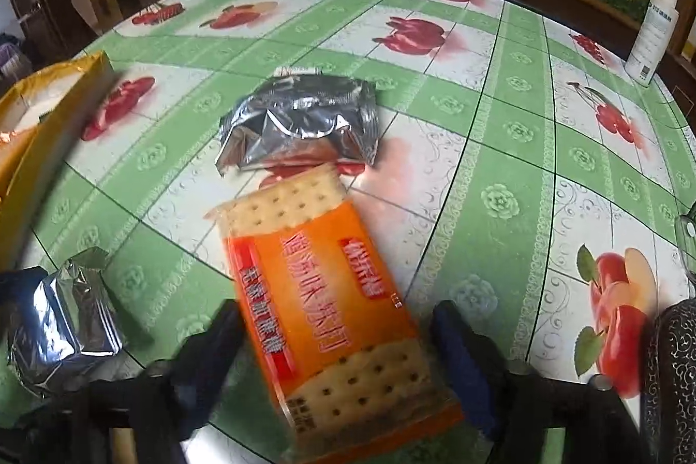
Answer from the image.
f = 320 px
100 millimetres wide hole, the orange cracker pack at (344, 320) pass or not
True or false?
true
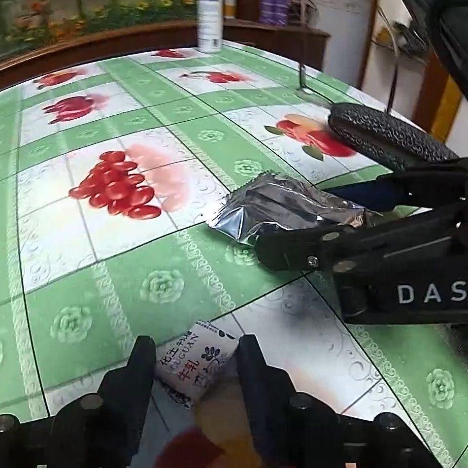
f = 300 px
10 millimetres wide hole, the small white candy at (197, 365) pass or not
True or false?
false
